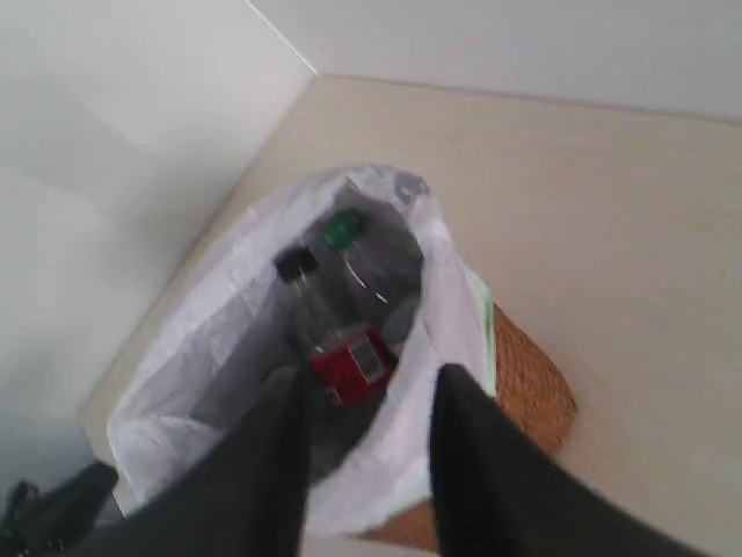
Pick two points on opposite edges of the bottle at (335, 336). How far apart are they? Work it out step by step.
Actual size: about 13.2 cm
Opposite edges: (283, 252), (372, 396)
Apparent size = sqrt((372 - 283)^2 + (396 - 252)^2) = 169 px
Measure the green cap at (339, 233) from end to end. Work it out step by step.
Actual size: about 3.4 cm
Opposite edges: (328, 245), (359, 214)
Apparent size = sqrt((359 - 328)^2 + (245 - 214)^2) = 44 px
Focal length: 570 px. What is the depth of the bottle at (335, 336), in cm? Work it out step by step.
Depth = focal length * actual size / apparent size = 570 * 13.2 / 169 = 44.5 cm
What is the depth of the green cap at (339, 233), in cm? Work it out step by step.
Depth = focal length * actual size / apparent size = 570 * 3.4 / 44 = 44.0 cm
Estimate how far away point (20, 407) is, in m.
0.891
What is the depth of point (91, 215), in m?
0.856
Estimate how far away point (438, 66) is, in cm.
71.6
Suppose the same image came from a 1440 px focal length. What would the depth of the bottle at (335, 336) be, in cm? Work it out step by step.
Depth = focal length * actual size / apparent size = 1440 * 13.2 / 169 = 112.5 cm
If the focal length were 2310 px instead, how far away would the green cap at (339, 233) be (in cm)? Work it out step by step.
Depth = focal length * actual size / apparent size = 2310 * 3.4 / 44 = 178.5 cm
